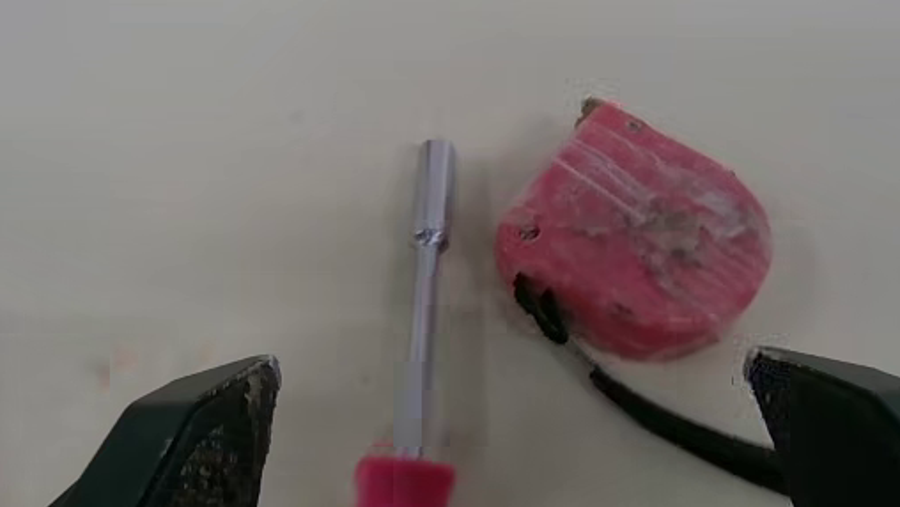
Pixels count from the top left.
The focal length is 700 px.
Q: Does a band rising from the image's bottom edge touch the pink-handled screwdriver @ (411, 429) before it touches the pink tape measure @ (635, 252)?
A: Yes
Q: Would the pink tape measure @ (635, 252) have to shift right in the image to move horizontally toward the pink-handled screwdriver @ (411, 429)?
A: No
Q: Tapping the pink tape measure @ (635, 252) on its right side as the camera sees it: will that move the pink tape measure @ (635, 252) away from the pink-handled screwdriver @ (411, 429)?
A: No
Q: Measuring distance in pixels from the image's bottom edge, which of the pink tape measure @ (635, 252) or the pink-handled screwdriver @ (411, 429) is closer?
A: The pink-handled screwdriver
